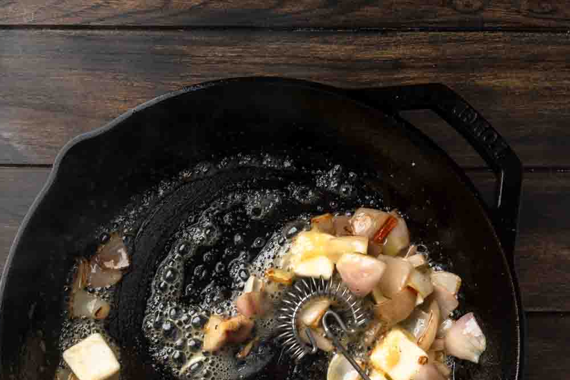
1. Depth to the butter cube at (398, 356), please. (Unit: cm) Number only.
61.9
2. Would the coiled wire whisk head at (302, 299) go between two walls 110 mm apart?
Yes.
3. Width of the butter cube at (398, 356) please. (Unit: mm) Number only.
26
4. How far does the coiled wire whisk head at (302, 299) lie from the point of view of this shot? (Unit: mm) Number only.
628
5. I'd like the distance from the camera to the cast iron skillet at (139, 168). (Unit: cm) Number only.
63.5
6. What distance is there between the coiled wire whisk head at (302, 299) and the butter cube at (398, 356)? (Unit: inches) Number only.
2.6
